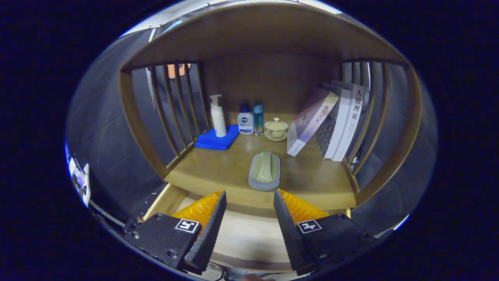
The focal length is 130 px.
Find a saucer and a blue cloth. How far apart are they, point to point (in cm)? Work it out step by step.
Saucer: pixel (269, 137), depth ≈ 43.6 cm
Blue cloth: pixel (208, 141), depth ≈ 42.0 cm
Gap across the image ≈ 21.2 cm
Depth gap = 43.6 - 42.0 = 1.6 cm
Straight-line distance = sqrt(gap across the image^2 + depth gap^2) = sqrt(21.2^2 + 1.6^2) = 21.3 cm
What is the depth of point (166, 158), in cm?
92.2
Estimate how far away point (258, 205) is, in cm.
22.9
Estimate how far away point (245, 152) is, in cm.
39.3
